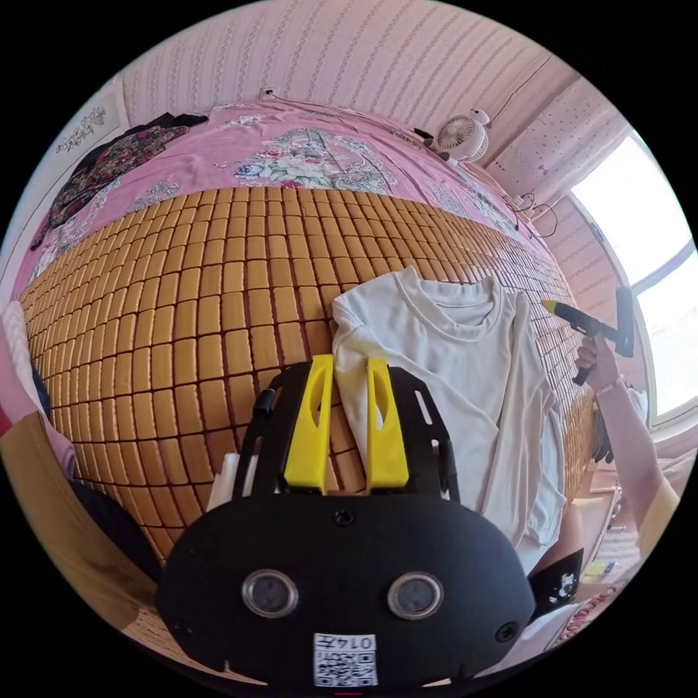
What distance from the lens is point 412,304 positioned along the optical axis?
0.225m

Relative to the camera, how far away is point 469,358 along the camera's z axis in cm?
24.5

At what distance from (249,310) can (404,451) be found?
0.179 meters

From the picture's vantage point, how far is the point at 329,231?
24.4 centimetres

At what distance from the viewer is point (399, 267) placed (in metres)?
0.257

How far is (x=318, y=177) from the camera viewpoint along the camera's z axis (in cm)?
28.8

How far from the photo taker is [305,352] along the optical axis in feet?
0.605

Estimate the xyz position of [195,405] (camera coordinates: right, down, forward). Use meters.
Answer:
(-0.131, 0.041, 0.140)

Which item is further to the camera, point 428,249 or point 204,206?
point 428,249

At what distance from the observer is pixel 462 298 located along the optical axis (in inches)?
10.75

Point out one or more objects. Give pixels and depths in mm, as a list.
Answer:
- bamboo mat [182,305]: 158 mm

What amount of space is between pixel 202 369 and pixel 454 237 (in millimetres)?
457

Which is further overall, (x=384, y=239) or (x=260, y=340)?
(x=384, y=239)

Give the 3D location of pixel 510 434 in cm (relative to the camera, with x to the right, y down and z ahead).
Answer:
(23.6, 11.5, 23.6)

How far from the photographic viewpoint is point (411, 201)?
340 millimetres

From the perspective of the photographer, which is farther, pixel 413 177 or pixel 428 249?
pixel 413 177

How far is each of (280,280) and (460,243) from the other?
1.165 feet

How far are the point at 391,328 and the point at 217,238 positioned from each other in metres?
0.234
